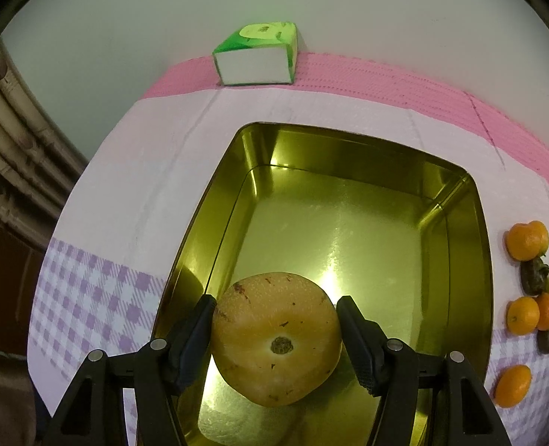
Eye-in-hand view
How far away does the round tan-brown russet pear at (274, 337) sit from the point where this was shot? Measure in cm. Round it. Say it as you would aloud.
=> nine centimetres
Judging from the image, how far is the round tan-brown russet pear at (274, 337) from the point at (181, 328)? Measure in cm. Round it. Say it as you would aloud.
=> four centimetres
Please determine how far apart the point at (260, 415) and the point at (433, 299) are. Measure in cm. Round it. Say it as you would aloud.
=> fourteen centimetres
What's the range from the camera to the point at (360, 365)? Measure in cm. Round it. Say it as you would aloud.
=> seven centimetres
Quick one: depth of the point at (416, 293)? Measure in cm. Round it. Say it as you would aloud.
=> thirteen centimetres
What's the as-the-crow-flies distance from the point at (360, 365) to the point at (442, 272)? Measure in cm. Round it. Say it as you would aloud.
=> twelve centimetres
